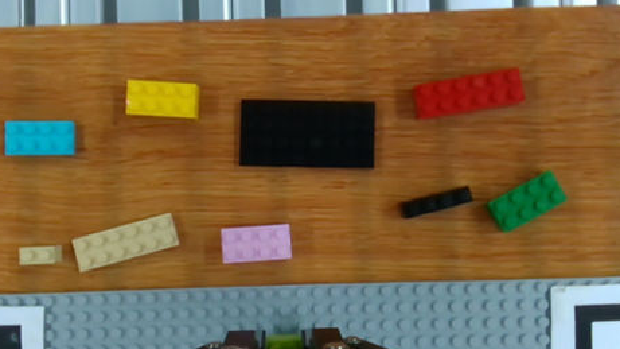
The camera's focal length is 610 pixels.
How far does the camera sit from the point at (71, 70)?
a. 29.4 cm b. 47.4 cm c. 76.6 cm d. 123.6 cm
a.

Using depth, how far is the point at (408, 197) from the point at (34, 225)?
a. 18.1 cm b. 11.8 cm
a.

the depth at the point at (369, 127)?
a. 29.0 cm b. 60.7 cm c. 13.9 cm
a.

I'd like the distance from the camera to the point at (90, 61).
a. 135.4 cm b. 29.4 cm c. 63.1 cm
b.

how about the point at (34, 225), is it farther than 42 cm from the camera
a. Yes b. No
b.

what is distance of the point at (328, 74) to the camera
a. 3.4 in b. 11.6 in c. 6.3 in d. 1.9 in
b.

